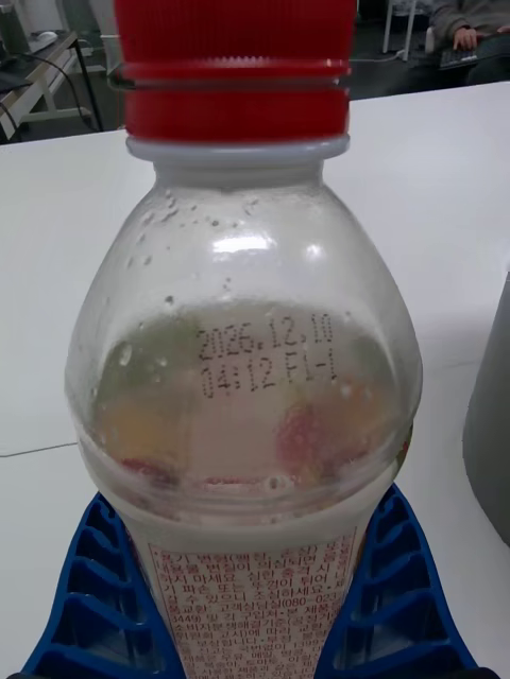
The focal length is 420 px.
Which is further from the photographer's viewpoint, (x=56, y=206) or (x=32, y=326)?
(x=56, y=206)

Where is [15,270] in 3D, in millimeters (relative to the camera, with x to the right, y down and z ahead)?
(-220, -67, 384)

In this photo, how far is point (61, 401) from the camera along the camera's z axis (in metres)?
0.272

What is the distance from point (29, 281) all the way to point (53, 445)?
187 mm

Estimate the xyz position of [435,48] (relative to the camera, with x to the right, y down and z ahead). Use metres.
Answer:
(0.866, -1.402, 1.972)

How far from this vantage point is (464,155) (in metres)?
0.512

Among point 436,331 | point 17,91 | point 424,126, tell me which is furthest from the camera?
point 17,91

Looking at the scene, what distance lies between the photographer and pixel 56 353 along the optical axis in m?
0.304

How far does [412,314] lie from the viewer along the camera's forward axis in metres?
0.313

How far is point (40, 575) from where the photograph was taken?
197 mm

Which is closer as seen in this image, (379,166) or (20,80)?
(379,166)

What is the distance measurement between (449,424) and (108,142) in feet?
1.957

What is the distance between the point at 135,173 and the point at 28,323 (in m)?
0.280

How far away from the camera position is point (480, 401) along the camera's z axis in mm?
195

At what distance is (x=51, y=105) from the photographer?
93.11 inches

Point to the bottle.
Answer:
(244, 350)

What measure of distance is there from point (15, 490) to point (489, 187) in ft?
1.678

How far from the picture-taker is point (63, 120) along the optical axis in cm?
242.6
